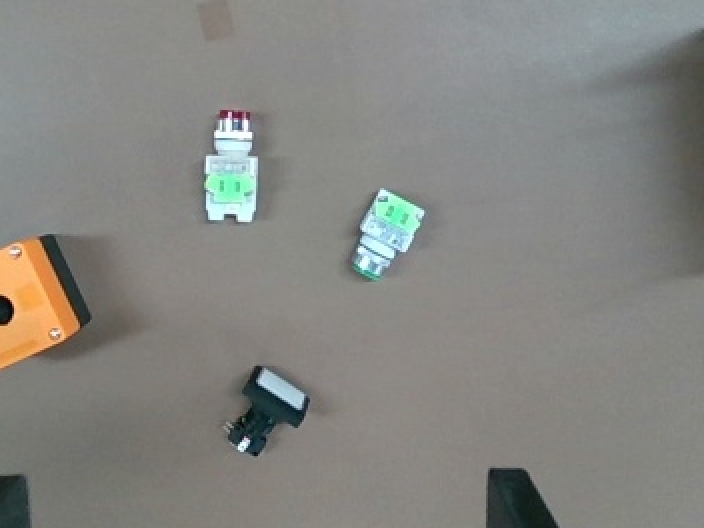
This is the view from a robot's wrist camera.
<question>Say the depth of the spot at pixel (569, 227). Give it in centimeters. Round it. Return JSON.</question>
<answer>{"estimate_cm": 61}</answer>
<question>Say the depth of the table at (255, 509). Give it in centimeters. Round it. Return JSON.</question>
<answer>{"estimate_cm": 64}</answer>
<question>Say the depth of the spot at pixel (329, 431). Give it in centimeters. Round it. Return JSON.</question>
<answer>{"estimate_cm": 63}</answer>
